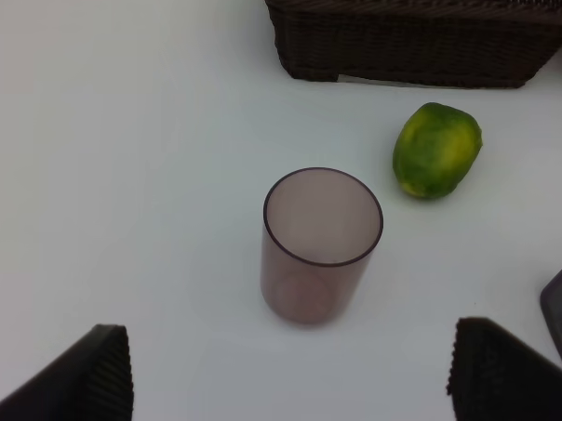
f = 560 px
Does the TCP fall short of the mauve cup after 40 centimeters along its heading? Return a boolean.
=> false
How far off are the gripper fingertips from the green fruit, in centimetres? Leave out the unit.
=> 33.3
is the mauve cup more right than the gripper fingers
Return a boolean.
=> true
